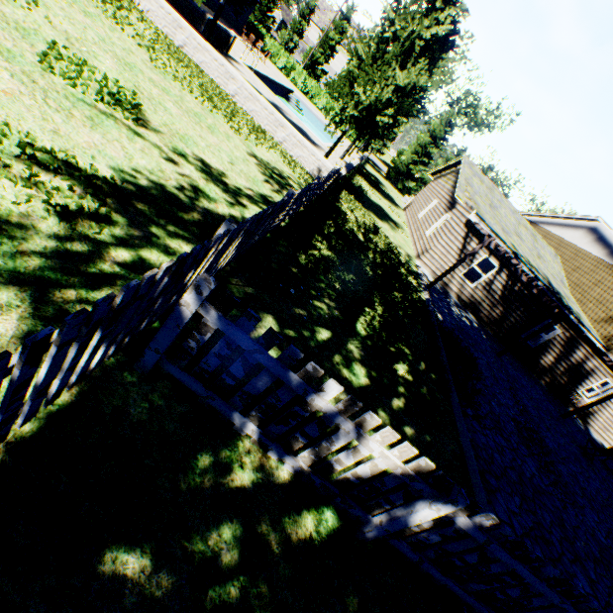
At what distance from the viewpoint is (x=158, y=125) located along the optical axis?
6.69 meters

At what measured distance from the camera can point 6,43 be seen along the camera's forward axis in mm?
4949

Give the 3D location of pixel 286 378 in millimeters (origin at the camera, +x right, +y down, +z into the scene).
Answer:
(-169, 615, 2685)

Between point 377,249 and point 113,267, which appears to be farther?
point 377,249

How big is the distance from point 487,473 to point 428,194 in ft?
77.4

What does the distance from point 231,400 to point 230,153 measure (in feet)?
24.7

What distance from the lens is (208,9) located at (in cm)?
2938

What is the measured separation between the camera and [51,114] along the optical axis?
4571mm

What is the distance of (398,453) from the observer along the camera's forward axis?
285cm

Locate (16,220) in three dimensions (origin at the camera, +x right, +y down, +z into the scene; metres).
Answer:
(-2.90, -0.86, 3.14)

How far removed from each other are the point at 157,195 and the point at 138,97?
360cm

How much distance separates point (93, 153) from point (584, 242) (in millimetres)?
29556

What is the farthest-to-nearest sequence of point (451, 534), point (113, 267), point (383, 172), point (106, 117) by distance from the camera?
1. point (383, 172)
2. point (106, 117)
3. point (113, 267)
4. point (451, 534)

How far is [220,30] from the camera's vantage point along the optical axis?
17405 mm

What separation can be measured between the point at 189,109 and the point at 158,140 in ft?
10.2

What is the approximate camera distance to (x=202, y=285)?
2387 millimetres

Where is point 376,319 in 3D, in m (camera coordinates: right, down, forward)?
(1.73, 0.32, 7.82)

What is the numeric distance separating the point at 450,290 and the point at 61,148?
55.9 ft

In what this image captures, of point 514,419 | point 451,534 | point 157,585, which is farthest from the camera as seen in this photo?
point 514,419

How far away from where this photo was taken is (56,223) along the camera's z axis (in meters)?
3.44

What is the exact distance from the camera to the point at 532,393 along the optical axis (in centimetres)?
1461

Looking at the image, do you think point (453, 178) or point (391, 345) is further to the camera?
point (453, 178)
